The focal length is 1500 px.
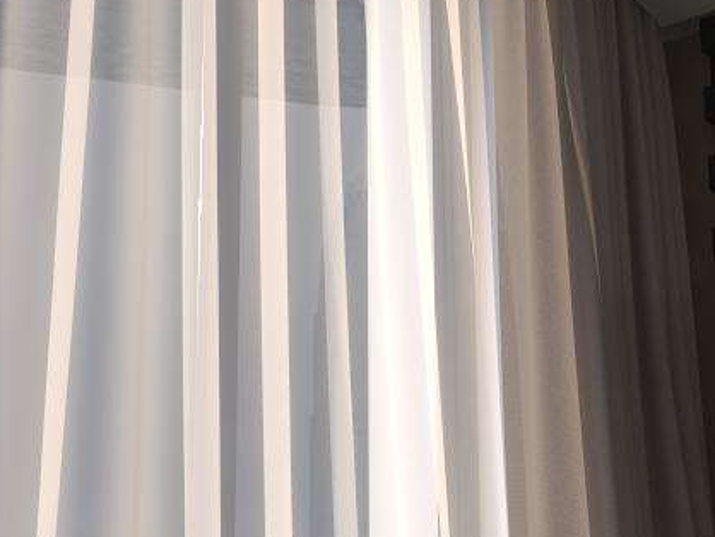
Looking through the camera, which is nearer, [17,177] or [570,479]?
[17,177]

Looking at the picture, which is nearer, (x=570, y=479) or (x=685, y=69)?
(x=570, y=479)

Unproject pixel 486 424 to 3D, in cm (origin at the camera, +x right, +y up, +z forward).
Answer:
(26, -31, 298)

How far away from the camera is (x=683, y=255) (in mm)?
3941

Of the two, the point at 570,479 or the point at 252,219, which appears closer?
the point at 252,219

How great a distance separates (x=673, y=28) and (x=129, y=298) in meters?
2.52

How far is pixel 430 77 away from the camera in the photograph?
10.0ft

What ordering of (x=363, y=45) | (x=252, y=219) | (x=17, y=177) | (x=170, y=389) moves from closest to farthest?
(x=17, y=177), (x=170, y=389), (x=252, y=219), (x=363, y=45)

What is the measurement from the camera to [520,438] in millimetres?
3058

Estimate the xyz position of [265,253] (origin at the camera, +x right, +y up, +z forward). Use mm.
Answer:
(-139, 21, 2385)

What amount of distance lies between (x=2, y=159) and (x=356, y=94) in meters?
0.89

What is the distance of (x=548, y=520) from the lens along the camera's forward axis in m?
3.09

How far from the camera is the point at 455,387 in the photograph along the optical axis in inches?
116

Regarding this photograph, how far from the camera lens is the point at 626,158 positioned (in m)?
3.81

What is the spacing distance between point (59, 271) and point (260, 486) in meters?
0.49

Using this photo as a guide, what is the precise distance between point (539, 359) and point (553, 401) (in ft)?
0.31

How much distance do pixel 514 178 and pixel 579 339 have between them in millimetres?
385

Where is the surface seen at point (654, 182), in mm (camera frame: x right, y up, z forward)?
(772, 226, 3870)

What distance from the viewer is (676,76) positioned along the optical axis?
4.19 metres

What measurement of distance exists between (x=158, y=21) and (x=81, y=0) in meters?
0.22

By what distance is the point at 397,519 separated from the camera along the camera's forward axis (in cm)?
262

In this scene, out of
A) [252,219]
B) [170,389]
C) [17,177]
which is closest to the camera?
[17,177]

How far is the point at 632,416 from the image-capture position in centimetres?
349
